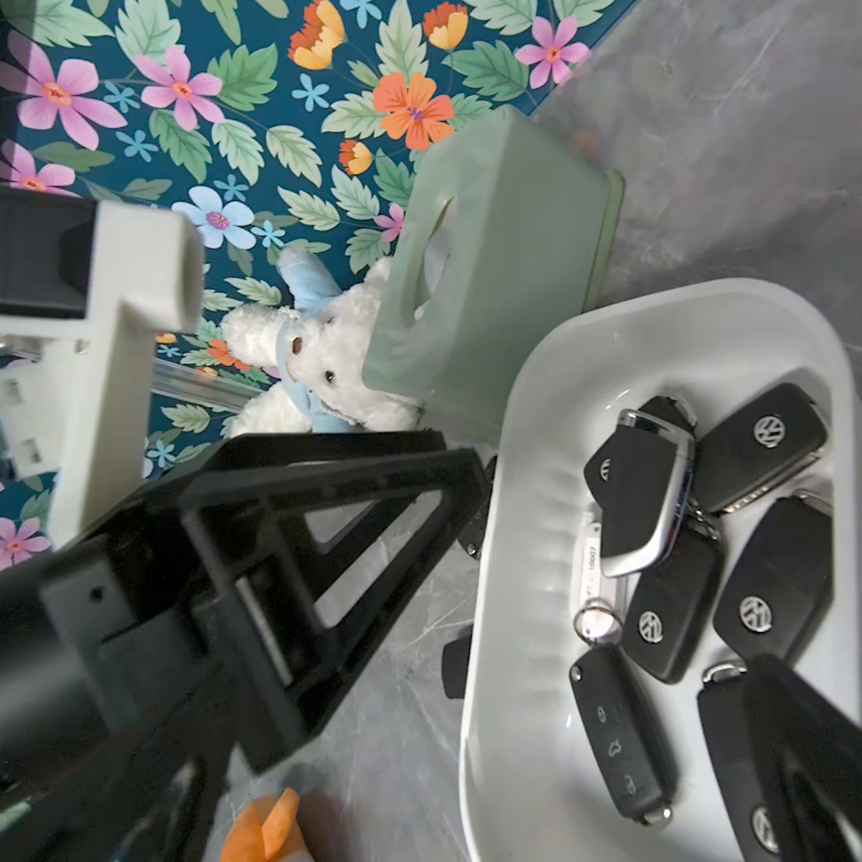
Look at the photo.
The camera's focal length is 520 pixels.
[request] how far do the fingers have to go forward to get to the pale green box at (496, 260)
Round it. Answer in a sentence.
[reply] The approach depth from the fingertips to the pale green box at (496, 260) is about 10 inches.
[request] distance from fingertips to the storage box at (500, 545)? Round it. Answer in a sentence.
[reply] Right now, the storage box at (500, 545) is 7 inches from the gripper tips.
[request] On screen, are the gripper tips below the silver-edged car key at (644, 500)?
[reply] Yes.
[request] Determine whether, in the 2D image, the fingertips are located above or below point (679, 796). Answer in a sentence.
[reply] In the 2D image, the fingertips are above point (679, 796).
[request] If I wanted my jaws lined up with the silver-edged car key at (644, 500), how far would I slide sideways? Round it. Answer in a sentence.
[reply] The TCP must translate sideways to align with the silver-edged car key at (644, 500), by 3 inches right.
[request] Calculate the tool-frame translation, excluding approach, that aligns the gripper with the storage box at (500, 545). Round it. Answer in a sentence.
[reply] Aligning the claw with the storage box at (500, 545) in the tool frame takes 1 inch right and 4 inches down.
